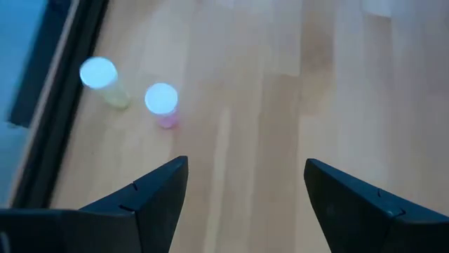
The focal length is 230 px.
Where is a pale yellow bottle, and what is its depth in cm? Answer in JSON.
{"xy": [99, 74], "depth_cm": 18.4}
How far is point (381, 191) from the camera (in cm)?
7.1
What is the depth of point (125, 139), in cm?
23.5
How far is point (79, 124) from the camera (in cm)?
23.1
